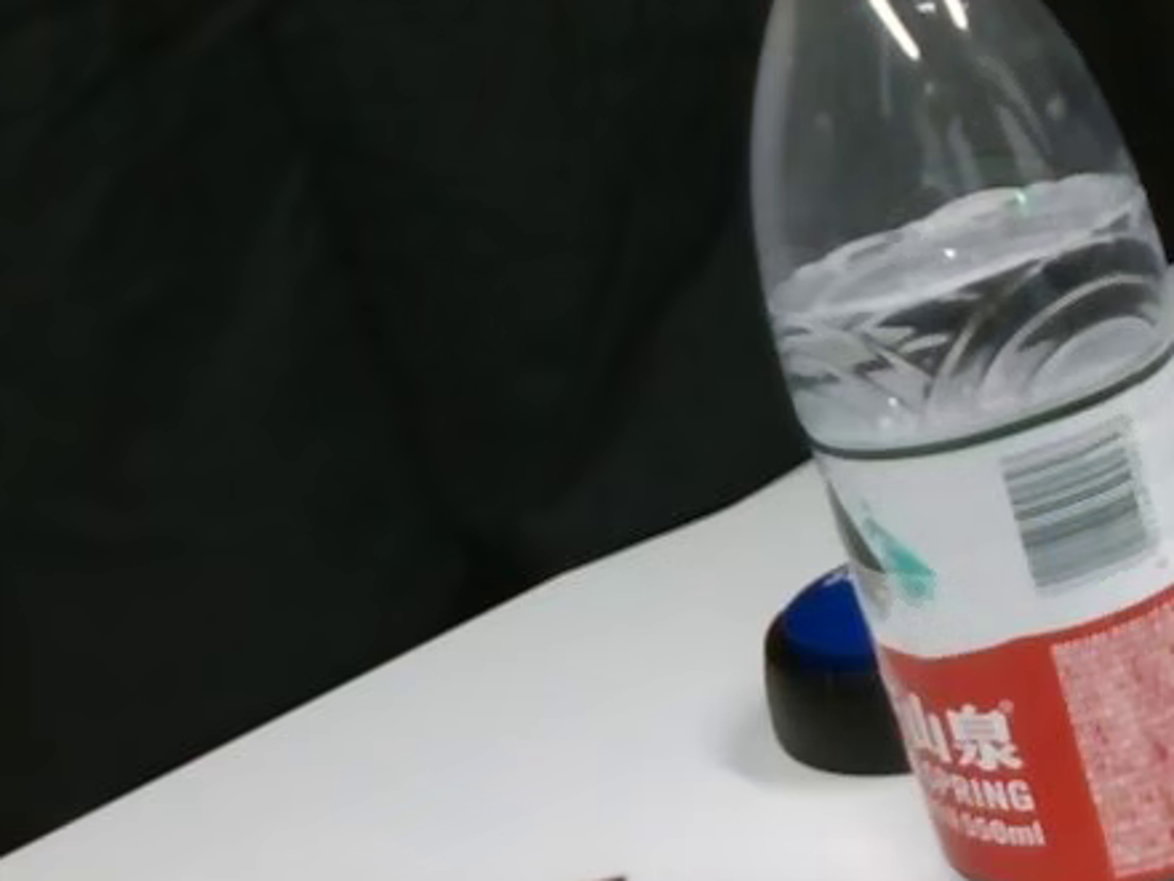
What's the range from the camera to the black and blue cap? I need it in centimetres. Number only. 42.5
